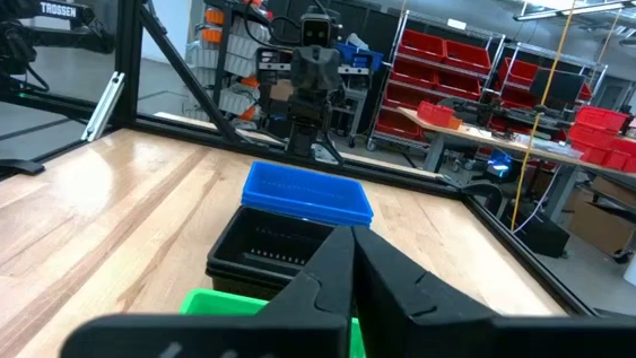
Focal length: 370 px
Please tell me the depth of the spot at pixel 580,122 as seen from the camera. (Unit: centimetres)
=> It's 241.7 cm away.
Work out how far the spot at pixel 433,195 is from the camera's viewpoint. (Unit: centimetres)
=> Roughly 75.7 cm from the viewpoint.
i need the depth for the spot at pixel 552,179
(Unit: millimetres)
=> Roughly 2749 mm.
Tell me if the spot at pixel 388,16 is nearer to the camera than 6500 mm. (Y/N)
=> Y.
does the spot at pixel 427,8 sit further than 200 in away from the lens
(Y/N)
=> N.
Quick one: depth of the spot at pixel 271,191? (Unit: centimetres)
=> The camera is 50.6 cm from the spot at pixel 271,191.
